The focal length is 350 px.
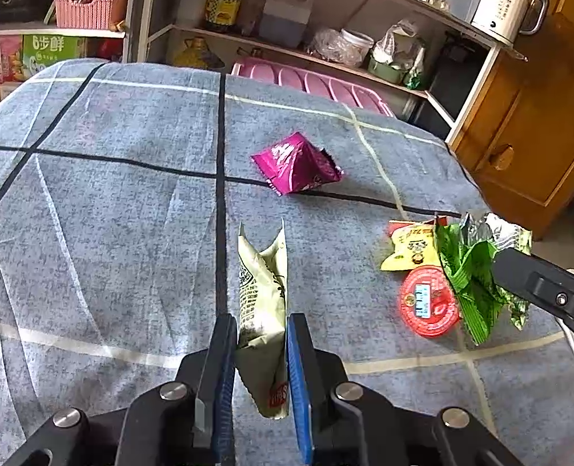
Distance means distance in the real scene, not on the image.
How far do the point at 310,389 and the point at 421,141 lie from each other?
0.445m

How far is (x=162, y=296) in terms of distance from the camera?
0.184 metres

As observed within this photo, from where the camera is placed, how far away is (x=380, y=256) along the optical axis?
0.261 meters

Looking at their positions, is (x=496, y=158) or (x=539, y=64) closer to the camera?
(x=539, y=64)

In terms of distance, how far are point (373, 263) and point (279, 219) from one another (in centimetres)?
7.6

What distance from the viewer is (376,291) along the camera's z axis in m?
0.236

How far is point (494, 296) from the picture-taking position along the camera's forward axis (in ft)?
0.506

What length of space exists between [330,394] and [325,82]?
3.964 feet

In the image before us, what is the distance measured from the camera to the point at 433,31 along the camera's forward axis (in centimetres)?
115.6

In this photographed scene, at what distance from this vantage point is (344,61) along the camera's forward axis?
113.0 centimetres

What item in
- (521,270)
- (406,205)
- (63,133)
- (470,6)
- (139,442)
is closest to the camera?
(139,442)

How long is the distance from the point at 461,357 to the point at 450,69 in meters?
1.284

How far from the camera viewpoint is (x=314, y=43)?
111.6 centimetres

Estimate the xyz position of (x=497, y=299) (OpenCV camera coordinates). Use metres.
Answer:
(0.108, 0.034, 0.154)

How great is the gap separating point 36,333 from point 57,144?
17.7 cm

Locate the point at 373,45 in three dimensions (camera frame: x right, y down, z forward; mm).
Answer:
(327, -685, 1135)

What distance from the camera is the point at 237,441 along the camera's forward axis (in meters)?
0.141

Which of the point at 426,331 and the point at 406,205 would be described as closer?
the point at 426,331

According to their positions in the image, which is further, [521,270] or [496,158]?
[496,158]

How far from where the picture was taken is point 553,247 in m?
1.564

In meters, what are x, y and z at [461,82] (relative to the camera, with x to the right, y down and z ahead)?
(0.654, -0.552, 1.099)

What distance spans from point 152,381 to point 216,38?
1.277m

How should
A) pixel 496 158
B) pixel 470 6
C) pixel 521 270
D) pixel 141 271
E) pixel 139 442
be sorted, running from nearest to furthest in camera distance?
pixel 139 442
pixel 521 270
pixel 141 271
pixel 470 6
pixel 496 158
